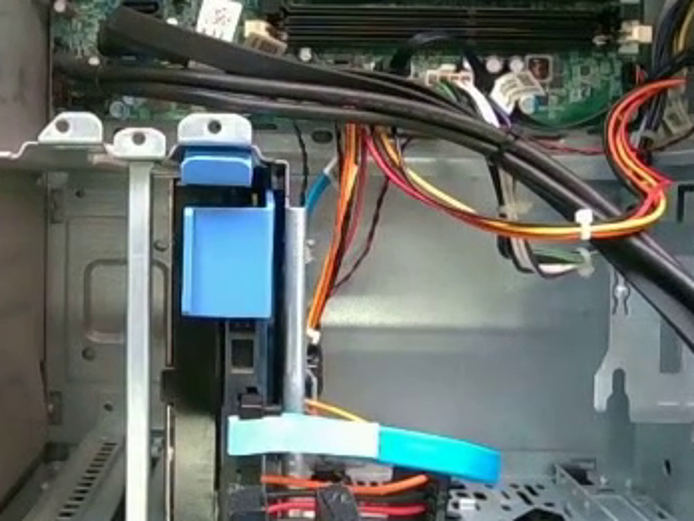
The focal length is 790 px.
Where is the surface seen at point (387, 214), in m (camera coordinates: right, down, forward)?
(0.017, -0.021, 0.352)

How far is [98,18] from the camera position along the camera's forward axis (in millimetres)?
311

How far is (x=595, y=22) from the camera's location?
1.083 feet

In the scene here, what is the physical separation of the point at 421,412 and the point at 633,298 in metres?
0.105

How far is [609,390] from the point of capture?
305 mm

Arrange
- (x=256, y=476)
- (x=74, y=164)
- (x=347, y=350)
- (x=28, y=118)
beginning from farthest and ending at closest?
1. (x=347, y=350)
2. (x=28, y=118)
3. (x=74, y=164)
4. (x=256, y=476)

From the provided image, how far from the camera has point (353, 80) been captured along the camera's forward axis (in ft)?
0.860

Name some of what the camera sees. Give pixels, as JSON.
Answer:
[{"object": "light-blue data cable", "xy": [373, 452]}]

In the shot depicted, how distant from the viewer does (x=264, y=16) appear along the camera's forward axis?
315 mm

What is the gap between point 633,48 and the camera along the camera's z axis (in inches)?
13.26

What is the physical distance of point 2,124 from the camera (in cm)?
24.9

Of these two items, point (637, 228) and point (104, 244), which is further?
point (104, 244)

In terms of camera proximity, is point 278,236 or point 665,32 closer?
point 278,236

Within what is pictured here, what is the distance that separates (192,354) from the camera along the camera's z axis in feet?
0.629

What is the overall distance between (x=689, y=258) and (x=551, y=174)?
0.077 metres

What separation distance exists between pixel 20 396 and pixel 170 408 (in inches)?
4.92

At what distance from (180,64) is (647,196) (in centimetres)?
16.0

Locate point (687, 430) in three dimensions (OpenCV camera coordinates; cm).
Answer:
(12.6, 6.3, 31.7)
